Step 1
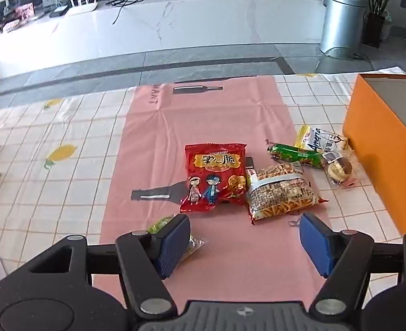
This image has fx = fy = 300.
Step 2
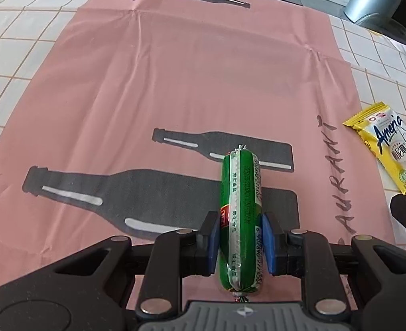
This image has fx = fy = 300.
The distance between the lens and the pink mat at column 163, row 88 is 22 cm.
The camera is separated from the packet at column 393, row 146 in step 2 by 22 cm.
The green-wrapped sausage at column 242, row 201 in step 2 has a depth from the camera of 14 cm.
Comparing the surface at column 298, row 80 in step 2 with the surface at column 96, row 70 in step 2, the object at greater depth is the surface at column 298, row 80 in step 2.
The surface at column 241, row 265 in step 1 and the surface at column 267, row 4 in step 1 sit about 163 cm from each other.
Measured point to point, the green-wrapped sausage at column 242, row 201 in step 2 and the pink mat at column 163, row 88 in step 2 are 12 cm apart.
